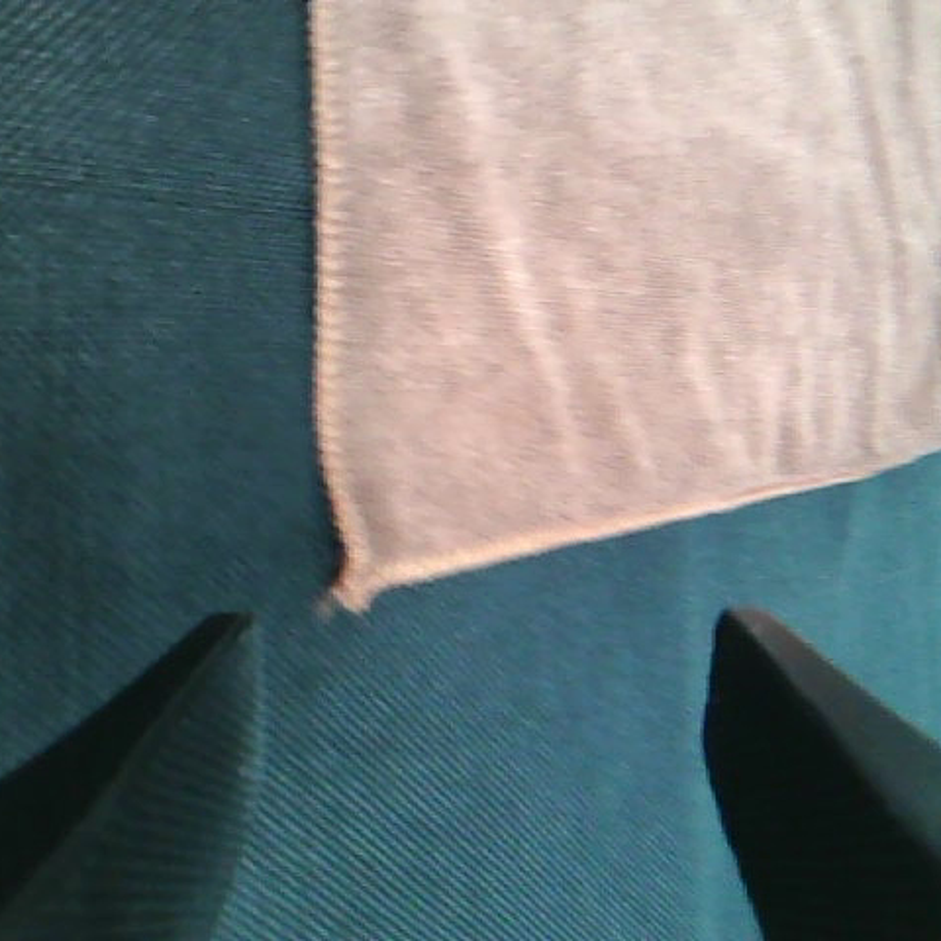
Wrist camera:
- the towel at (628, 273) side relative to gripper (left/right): right
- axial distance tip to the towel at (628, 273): 15 centimeters
